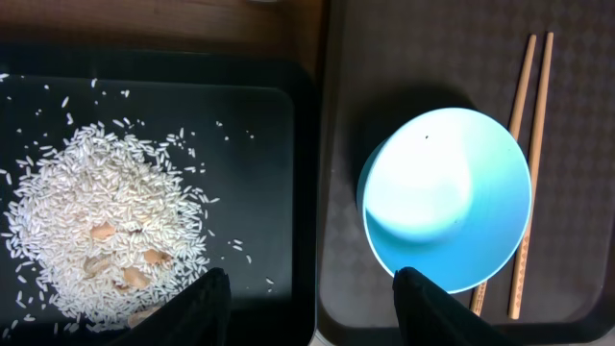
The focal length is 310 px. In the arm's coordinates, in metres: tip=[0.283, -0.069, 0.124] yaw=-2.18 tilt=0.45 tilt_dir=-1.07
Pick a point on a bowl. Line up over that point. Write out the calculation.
Bowl: at (445, 186)
Where the gripper would land: (270, 210)
Offset right in the image ≈ 0.138 m
Offset up in the image ≈ 0.014 m
Image right, in the arm's axes = (cos(yaw), sin(yaw)) = (cos(-2.18), sin(-2.18)) = (-0.572, -0.820)
Image up, in the arm's axes = (-sin(yaw), cos(yaw)) = (0.820, -0.572)
Move = offset right · image right + offset up · image up = 0.138 · (-0.572, -0.820) + 0.014 · (0.820, -0.572) = (-0.067, -0.121) m
Goal = tip + move = (0.283, -0.069) + (-0.067, -0.121) = (0.216, -0.190) m
Length of the move = √((-0.067)² + (-0.121)²) = 0.138 m
Already lined up (within 0.02 m)? 0.138 ≥ 0.02, so no
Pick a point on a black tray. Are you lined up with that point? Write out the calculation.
Black tray: at (195, 90)
Where the gripper would land: (270, 210)
Offset right in the image ≈ -0.049 m
Offset up in the image ≈ 0.081 m
Image right, in the arm's axes = (cos(yaw), sin(yaw)) = (cos(-2.18), sin(-2.18)) = (-0.572, -0.820)
Image up, in the arm's axes = (-sin(yaw), cos(yaw)) = (0.820, -0.572)
Move = offset right · image right + offset up · image up = -0.049 · (-0.572, -0.820) + 0.081 · (0.820, -0.572) = (0.094, -0.006) m
Goal = tip + move = (0.283, -0.069) + (0.094, -0.006) = (0.377, -0.075) m
Length of the move = √(0.094² + (-0.006)²) = 0.094 m
Lined up (within 0.02 m)? 0.094 ≥ 0.02, so no
